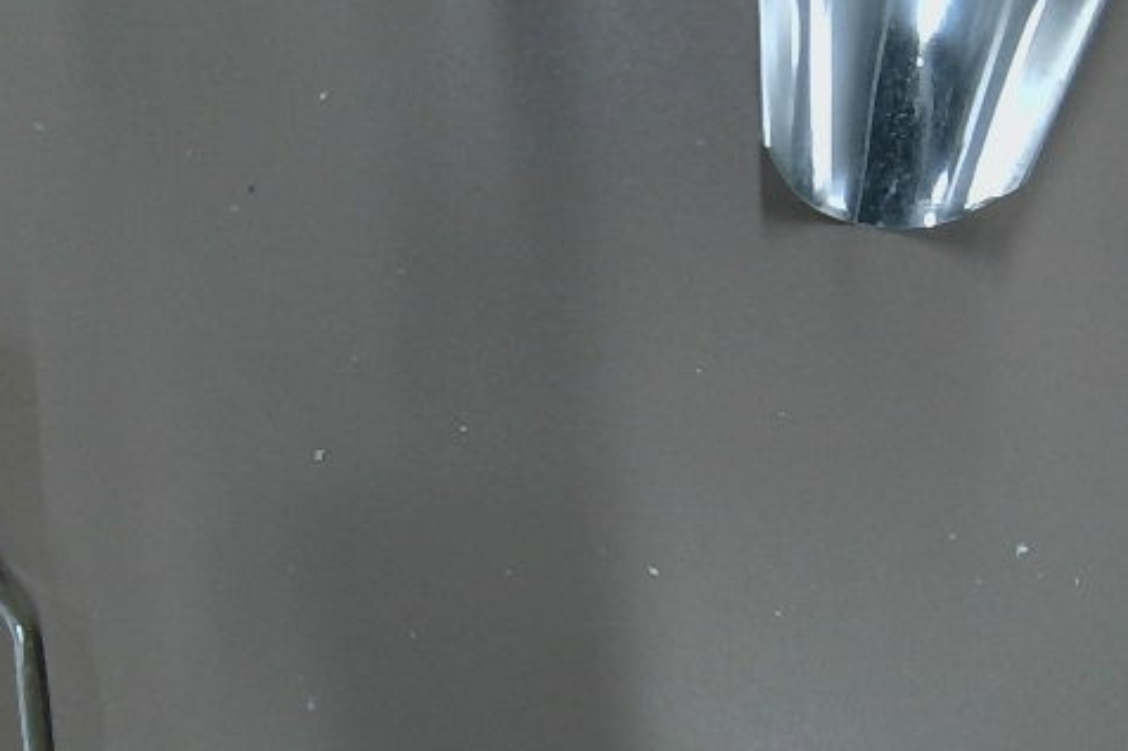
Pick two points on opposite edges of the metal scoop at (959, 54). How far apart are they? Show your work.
Real span: about 8.1 cm
Opposite edges: (761, 54), (1084, 54)
Span in pixels = 1084 - 761 = 323 px
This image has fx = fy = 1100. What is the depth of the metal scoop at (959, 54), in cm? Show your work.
Depth = focal length * real span / span in pixels = 1100 * 8.1 / 323 = 27.6 cm
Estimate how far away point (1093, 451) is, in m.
0.304
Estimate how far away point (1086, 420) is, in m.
0.304
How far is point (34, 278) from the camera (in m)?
0.324
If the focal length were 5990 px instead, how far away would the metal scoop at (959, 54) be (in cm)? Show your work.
Depth = focal length * real span / span in pixels = 5990 * 8.1 / 323 = 150.2 cm
